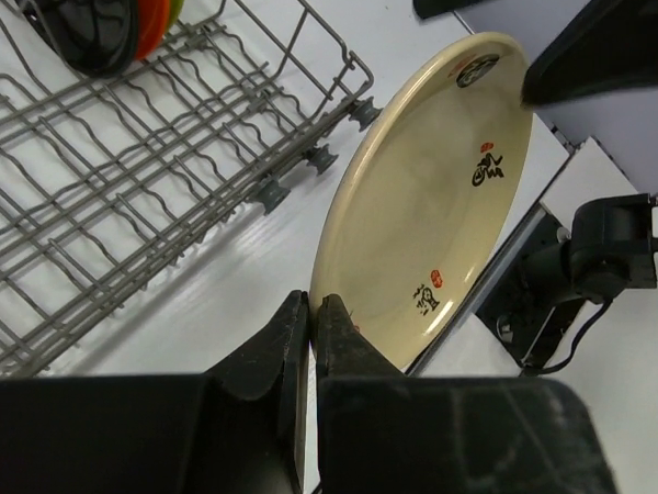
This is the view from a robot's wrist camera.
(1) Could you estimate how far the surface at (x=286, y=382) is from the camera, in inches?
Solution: 2.9 in.
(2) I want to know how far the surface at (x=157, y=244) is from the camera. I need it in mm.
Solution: 341 mm.
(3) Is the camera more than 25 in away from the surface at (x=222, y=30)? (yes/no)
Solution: No.
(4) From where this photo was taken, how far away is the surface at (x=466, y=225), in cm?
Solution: 22.5 cm.
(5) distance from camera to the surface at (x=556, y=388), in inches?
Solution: 1.3 in.
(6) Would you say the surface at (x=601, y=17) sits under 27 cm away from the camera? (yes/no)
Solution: Yes.
